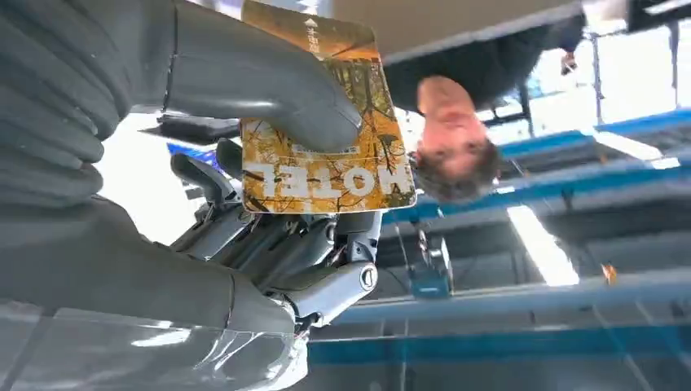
Q: How far is the spot at pixel column 469, row 17 from where the picture was taken?
A: 31.7 cm
